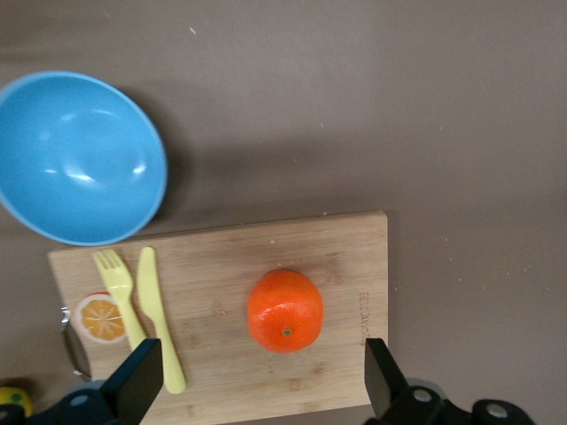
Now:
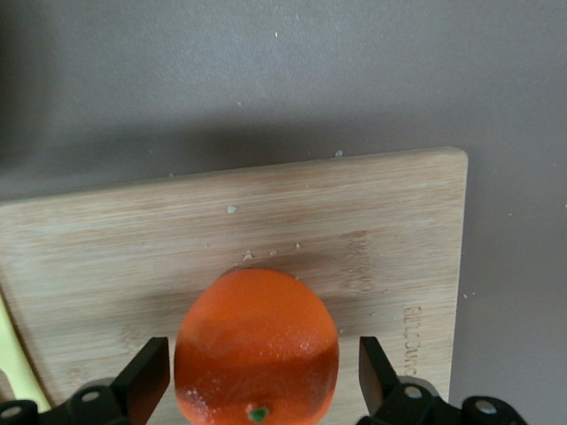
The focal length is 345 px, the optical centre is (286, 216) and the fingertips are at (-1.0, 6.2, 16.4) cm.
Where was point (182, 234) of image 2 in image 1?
[247, 253]
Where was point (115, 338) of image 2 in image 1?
[209, 306]
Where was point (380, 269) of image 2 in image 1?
[345, 272]
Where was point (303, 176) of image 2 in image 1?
[307, 226]
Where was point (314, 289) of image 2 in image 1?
[312, 281]
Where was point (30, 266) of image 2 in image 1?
[173, 268]
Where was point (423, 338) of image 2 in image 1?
[371, 310]
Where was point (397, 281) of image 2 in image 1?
[354, 278]
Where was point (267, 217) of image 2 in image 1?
[288, 245]
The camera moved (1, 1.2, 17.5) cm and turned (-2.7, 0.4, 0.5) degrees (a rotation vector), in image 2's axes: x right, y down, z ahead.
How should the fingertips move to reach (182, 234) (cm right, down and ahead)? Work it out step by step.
In image 1: (247, 253)
Lens distortion: small
With the camera's turn undone = (247, 253) rotated by (2.7, -0.4, -0.5) degrees = (245, 237)
Disparity in x = 245 − 182 = 63 px
Pixels from centre = 245 − 286 = -41 px
Depth = (focal length × move right − pixels from centre × move ahead) ÷ disparity = (345 × 1 − (-41) × 17.5) ÷ 63 = (345 − (-717.5)) ÷ 63 = 1062.5 ÷ 63 = 16.9 cm
Right of the camera = (x − centre x) × depth ÷ focal length = (182 − 286) × 16.9 ÷ 345 = -5.1 cm
Down from the camera = (y − centre y) × depth ÷ focal length = (234 − 216) × 16.9 ÷ 345 = 0.9 cm
From the fingertips = (right, down, depth) − fingertips = (-5.1, 0.9, 16.9) − (-1.0, 6.2, 16.4) = (-4.1, -5.3, 0.5) cm
Between the fingers? no
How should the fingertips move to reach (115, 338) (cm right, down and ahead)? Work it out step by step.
In image 1: (209, 306)
Lens distortion: small
With the camera's turn undone = (209, 306) rotated by (2.7, -0.4, -0.5) degrees = (208, 290)
Disparity in x = 208 − 115 = 93 px
Pixels from centre = 208 − 286 = -78 px
Depth = (focal length × move right − pixels from centre × move ahead) ÷ disparity = (345 × 1 − (-78) × 17.5) ÷ 93 = (345 − (-1365)) ÷ 93 = 1710 ÷ 93 = 18.4 cm
Right of the camera ≈ -9.3 cm
Down from the camera ≈ 6.6 cm
From the fingertips = (right, down, depth) − fingertips = (-9.3, 6.6, 18.4) − (-1.0, 6.2, 16.4) = (-8.3, 0.4, 2.0) cm
Between the fingers? no
